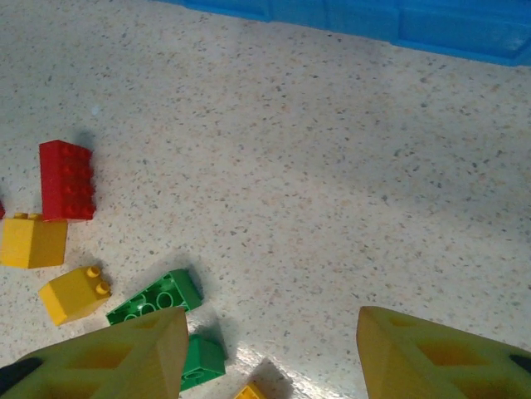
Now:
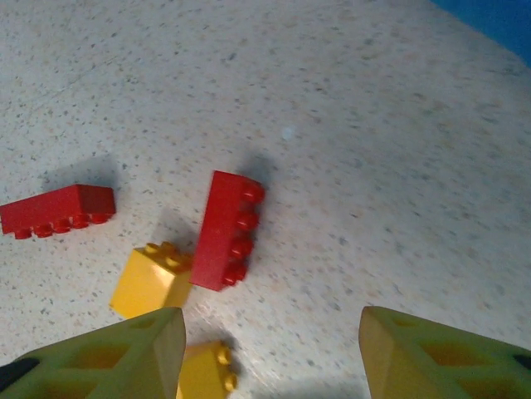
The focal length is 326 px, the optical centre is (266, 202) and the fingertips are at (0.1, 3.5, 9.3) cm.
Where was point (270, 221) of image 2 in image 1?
[100, 171]
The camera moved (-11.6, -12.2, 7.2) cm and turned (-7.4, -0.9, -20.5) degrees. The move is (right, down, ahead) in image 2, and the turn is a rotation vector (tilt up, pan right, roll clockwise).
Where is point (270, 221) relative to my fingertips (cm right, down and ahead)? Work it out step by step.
Same point in image 1: (100, 171)
Lens distortion: small
Without the rotation = (100, 171) rotated by (7.4, 0.9, 20.5) degrees = (130, 72)
Parallax in y = 72 − 221 = -149 px
Pixels from centre = 72 − 202 = -130 px
Depth = (focal length × move down − pixels from centre × move ahead) / parallax = (326 × (-12.2) − (-130) × 7.2) / (-149) = (-3977.2 − (-936)) / (-149) = -3041.2 / (-149) = 20.4 cm
Right of the camera = (x − centre x) × depth / focal length = (270 − 266) × 20.4 / 326 = 0.3 cm
Down from the camera = (y − centre y) × depth / focal length = (221 − 202) × 20.4 / 326 = 1.2 cm
From the fingertips = (right, down, depth) − fingertips = (0.3, 1.2, 20.4) − (0.1, 3.5, 9.3) = (0.2, -2.3, 11.1) cm
Between the fingers? no
